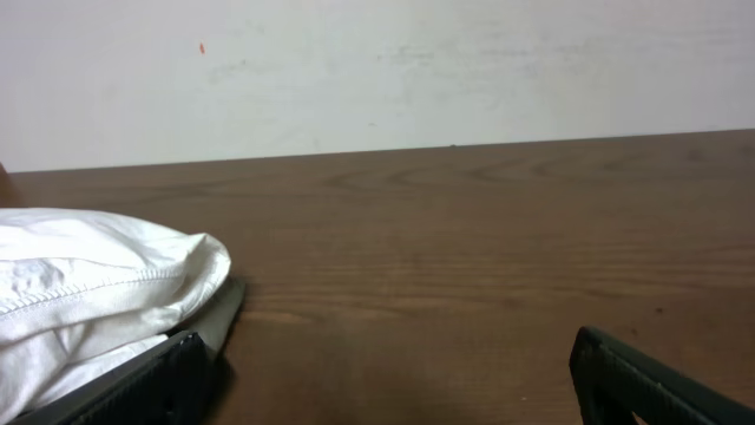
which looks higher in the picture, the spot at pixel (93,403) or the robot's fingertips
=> the robot's fingertips
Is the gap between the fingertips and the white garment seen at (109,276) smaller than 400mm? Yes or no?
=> yes
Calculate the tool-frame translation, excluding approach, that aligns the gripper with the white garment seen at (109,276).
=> left 149mm, then down 52mm
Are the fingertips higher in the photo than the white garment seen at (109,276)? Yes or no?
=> no
